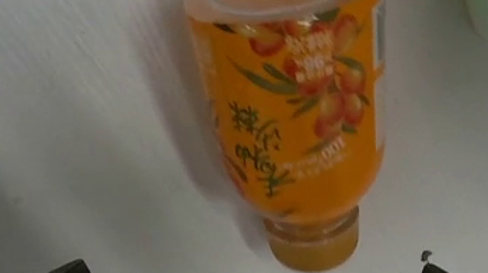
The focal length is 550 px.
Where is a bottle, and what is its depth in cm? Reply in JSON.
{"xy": [285, 24], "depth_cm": 14.5}
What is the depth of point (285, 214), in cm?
18.6
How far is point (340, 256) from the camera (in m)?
0.227
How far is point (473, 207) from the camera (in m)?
0.280
